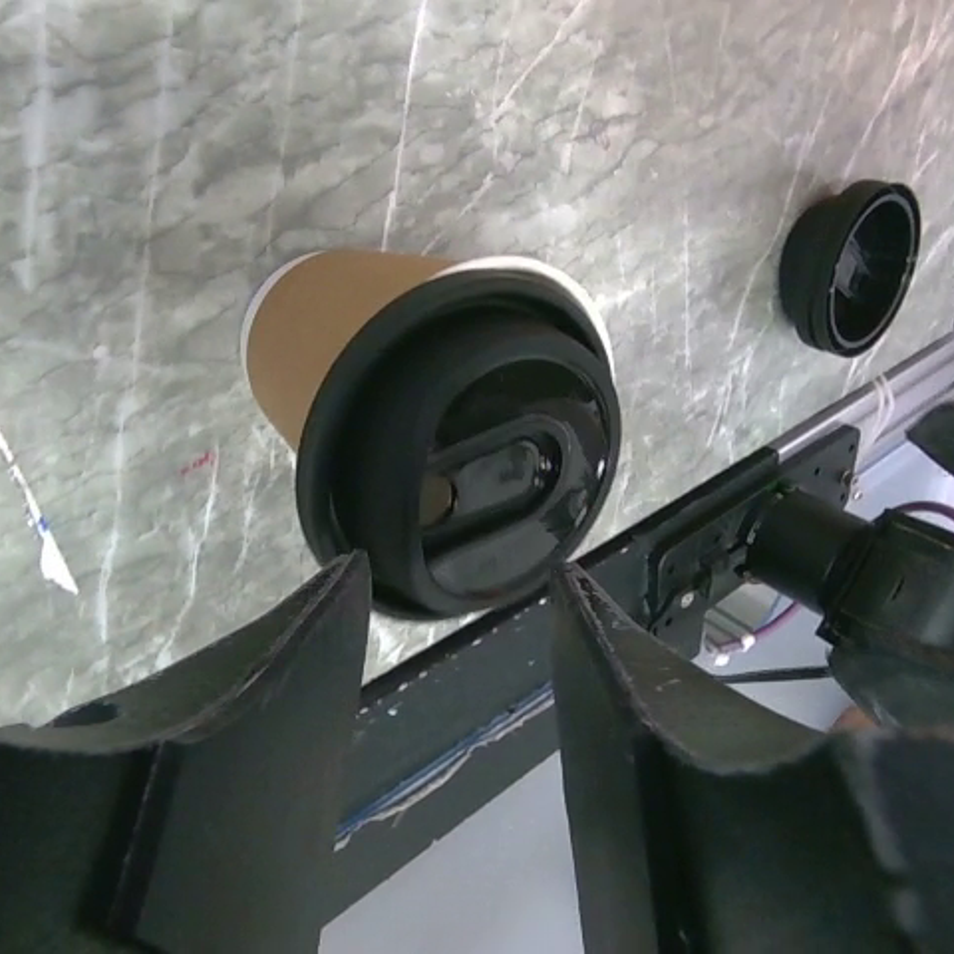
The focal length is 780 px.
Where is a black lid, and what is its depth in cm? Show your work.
Location: (851, 253)
Endpoints: (826, 349), (868, 182)
Apparent span = sqrt((868 - 826)**2 + (349 - 182)**2) = 172 px
Physical span ~ 8.4 cm
Distance = focal length * physical span / apparent span = 780 * 8.4 / 172 = 38.1 cm
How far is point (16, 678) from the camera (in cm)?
24.3
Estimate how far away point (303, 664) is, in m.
0.096
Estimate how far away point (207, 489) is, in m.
0.258
